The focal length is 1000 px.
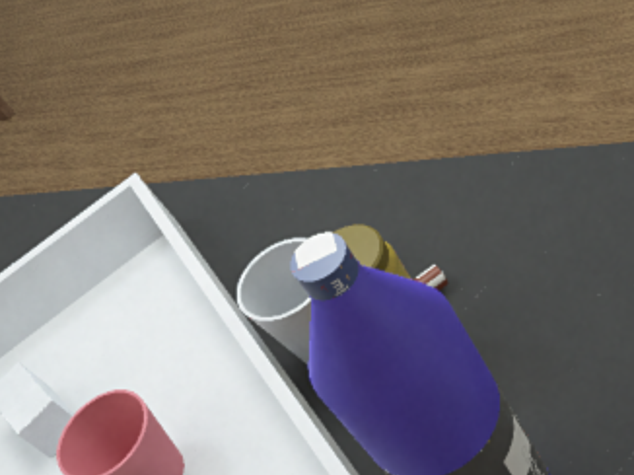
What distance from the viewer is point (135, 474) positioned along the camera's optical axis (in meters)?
0.806

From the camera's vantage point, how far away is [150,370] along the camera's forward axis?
95.9 cm

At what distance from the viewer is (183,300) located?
3.290 feet

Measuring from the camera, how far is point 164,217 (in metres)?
0.979

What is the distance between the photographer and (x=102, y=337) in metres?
1.022

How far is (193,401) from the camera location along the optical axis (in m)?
0.908

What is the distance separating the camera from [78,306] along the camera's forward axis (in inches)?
42.15

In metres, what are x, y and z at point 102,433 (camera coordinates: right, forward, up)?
(-0.182, 0.866, -0.168)

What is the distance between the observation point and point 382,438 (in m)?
0.536

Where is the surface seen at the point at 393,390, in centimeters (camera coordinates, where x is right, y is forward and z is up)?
(3.9, 50.9, -7.9)

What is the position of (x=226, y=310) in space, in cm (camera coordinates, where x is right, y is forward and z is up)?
(-7.6, 85.7, -6.2)

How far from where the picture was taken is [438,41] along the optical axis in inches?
99.16
